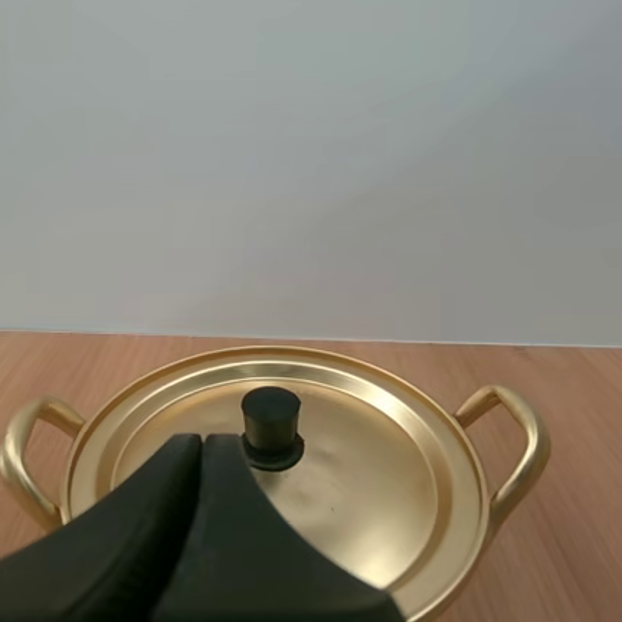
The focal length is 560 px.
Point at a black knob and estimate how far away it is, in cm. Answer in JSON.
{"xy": [274, 445], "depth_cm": 21.5}
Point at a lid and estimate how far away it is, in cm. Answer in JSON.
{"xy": [386, 490], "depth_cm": 21.7}
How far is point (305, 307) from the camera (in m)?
0.437
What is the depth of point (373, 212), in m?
0.398
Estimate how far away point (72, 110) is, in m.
0.365
